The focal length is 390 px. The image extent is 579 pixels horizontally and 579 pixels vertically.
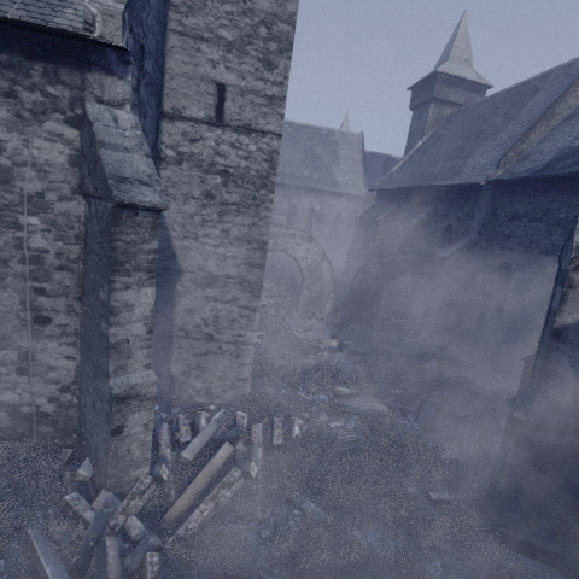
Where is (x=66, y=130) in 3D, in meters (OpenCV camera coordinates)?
(-3.30, -2.36, 5.91)

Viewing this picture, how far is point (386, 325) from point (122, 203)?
14.8m

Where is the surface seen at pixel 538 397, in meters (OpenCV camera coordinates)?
(3.95, 1.71, 5.94)

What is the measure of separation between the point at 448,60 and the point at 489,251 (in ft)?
60.9

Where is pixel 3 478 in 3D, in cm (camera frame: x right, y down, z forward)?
(-439, 290, 611)

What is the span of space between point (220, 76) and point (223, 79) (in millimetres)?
85

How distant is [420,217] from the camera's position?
19.8m

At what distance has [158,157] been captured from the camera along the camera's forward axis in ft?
27.1

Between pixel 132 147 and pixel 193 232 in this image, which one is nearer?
pixel 132 147

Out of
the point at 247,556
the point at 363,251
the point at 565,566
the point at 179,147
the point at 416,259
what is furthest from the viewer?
the point at 363,251

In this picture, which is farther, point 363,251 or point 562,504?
point 363,251

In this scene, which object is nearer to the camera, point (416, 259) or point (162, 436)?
point (162, 436)

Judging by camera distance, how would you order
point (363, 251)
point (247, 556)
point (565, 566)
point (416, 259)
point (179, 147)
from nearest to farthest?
1. point (247, 556)
2. point (565, 566)
3. point (179, 147)
4. point (416, 259)
5. point (363, 251)

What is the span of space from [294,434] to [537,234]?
10.9 metres

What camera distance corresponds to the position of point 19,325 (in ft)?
21.1

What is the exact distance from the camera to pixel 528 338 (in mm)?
12877

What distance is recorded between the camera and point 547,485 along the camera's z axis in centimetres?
601

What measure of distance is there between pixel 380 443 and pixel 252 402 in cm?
311

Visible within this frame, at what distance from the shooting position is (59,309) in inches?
254

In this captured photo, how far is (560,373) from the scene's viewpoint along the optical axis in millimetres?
5777

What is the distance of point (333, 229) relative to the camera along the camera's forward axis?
3699 centimetres

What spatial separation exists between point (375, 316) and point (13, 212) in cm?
1427

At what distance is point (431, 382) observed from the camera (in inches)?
449
